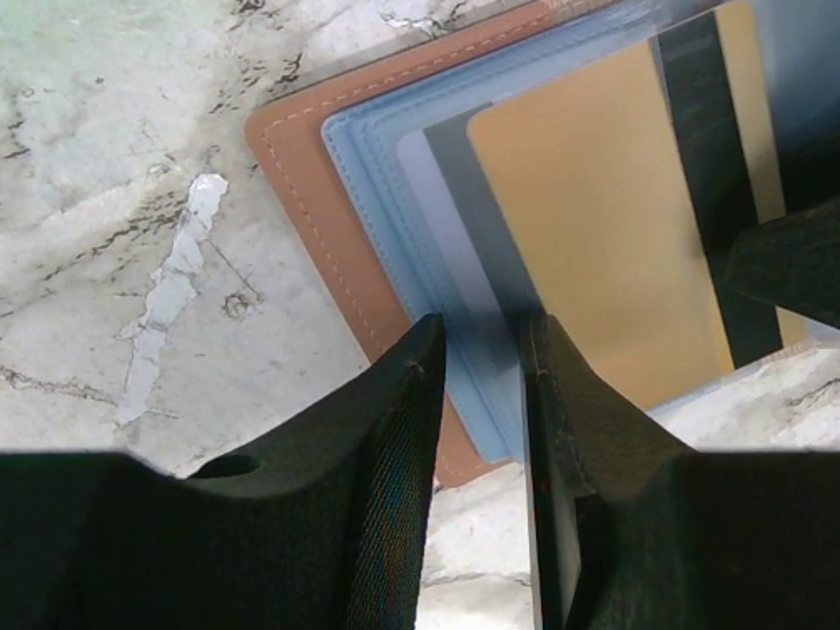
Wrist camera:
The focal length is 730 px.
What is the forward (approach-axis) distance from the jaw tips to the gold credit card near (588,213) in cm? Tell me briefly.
The gold credit card near (588,213): 1.5 cm.
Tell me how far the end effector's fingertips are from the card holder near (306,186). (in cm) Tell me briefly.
About 4.5 cm.
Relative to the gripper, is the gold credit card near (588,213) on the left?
no
